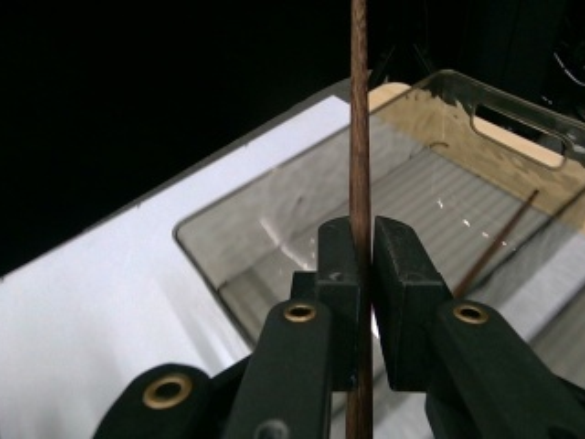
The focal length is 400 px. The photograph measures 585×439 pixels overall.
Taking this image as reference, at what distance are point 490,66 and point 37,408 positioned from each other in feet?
4.386

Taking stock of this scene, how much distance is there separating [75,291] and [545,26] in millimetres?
1220

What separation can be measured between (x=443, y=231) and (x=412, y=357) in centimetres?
25.2

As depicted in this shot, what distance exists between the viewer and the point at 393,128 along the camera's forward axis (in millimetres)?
333

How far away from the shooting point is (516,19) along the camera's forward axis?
104.4cm

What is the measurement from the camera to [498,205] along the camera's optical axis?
312 mm

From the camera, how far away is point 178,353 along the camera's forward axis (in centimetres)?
28.3

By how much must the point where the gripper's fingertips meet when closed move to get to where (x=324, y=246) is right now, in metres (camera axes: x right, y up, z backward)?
(-0.010, 0.001, 0.023)

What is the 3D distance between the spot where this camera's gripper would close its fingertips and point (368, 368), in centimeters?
3.9

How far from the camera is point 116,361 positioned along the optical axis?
0.289 meters

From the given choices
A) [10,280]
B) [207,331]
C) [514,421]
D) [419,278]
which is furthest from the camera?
[10,280]

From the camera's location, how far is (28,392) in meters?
0.285

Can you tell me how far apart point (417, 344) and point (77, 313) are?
31.7cm

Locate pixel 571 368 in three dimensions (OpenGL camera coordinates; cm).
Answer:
(16.6, -8.9, -22.3)

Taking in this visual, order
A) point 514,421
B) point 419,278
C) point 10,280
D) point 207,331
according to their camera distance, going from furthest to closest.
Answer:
1. point 10,280
2. point 207,331
3. point 419,278
4. point 514,421

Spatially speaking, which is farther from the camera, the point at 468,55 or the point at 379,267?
the point at 468,55

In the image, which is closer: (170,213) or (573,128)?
(573,128)

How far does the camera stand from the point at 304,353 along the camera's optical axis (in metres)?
0.059

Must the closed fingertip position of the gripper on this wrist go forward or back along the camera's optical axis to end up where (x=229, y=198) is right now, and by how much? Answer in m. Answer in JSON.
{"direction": "forward", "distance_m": 0.160}

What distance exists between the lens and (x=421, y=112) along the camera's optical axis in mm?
342

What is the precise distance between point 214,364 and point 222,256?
0.245ft

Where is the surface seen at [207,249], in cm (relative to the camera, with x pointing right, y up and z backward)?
(-5.9, -2.1, -28.3)

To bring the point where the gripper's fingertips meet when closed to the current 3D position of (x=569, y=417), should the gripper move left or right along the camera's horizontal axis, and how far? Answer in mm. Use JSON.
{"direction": "right", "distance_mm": 16}

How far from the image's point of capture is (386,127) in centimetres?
32.6

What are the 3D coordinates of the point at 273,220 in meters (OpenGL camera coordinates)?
(-0.014, -0.001, -0.308)

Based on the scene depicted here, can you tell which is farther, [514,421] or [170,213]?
[170,213]

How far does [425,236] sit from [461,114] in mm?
118
